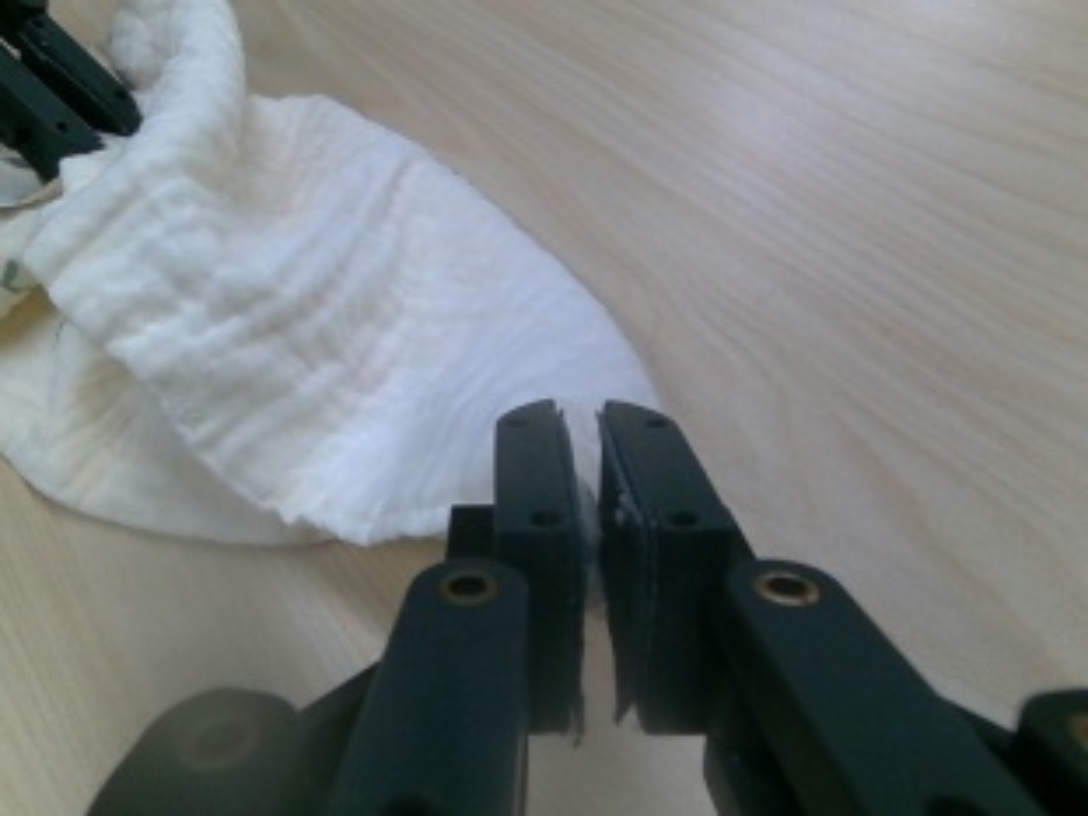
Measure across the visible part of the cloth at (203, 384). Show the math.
True span ≈ 12.7 cm
Opposite edges: (89, 513), (415, 147)
Span in the image = √((415 - 89)² + (513 - 147)²) = 490 px
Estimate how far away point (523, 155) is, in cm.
23.8
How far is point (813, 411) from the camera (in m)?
0.173
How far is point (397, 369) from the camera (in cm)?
17.4
